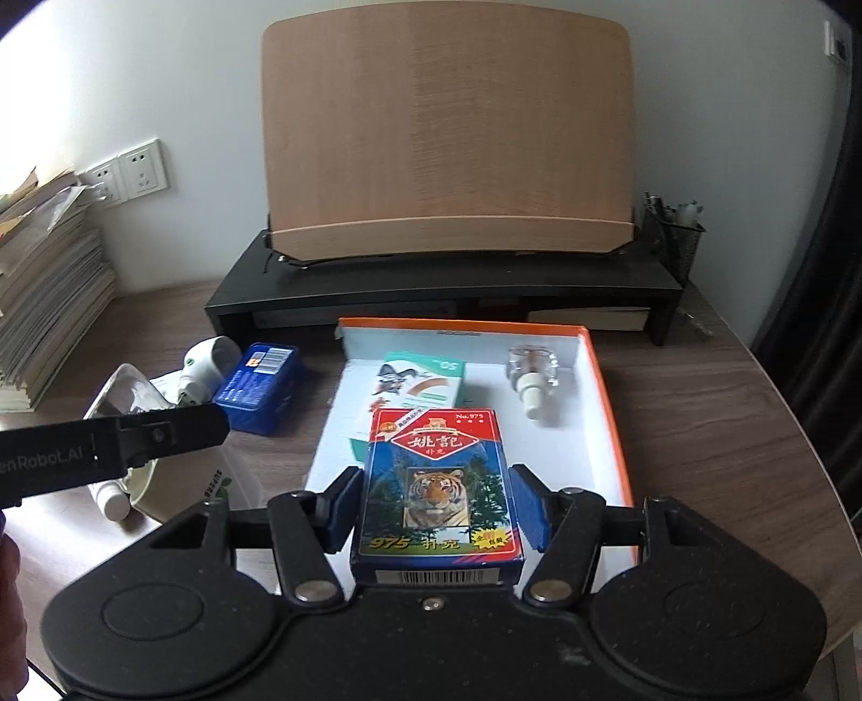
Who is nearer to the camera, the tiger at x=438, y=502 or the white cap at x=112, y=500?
The tiger.
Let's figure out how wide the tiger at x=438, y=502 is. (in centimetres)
About 2.1 cm.
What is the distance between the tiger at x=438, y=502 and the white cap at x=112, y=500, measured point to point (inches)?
About 12.0 in.
